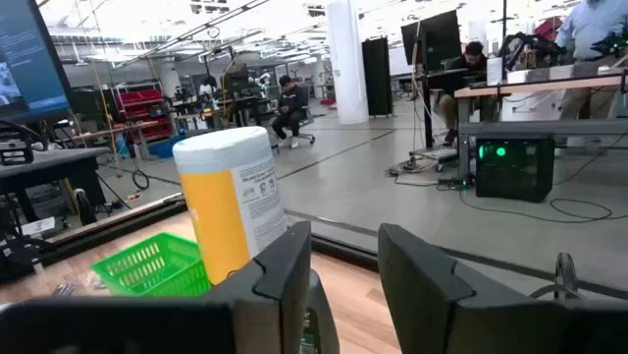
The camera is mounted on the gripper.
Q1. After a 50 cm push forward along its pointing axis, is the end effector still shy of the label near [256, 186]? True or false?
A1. False

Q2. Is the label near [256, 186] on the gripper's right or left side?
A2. left

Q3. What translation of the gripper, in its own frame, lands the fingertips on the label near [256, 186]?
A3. 7.3 cm to the left / 7.3 cm down / 22.3 cm forward

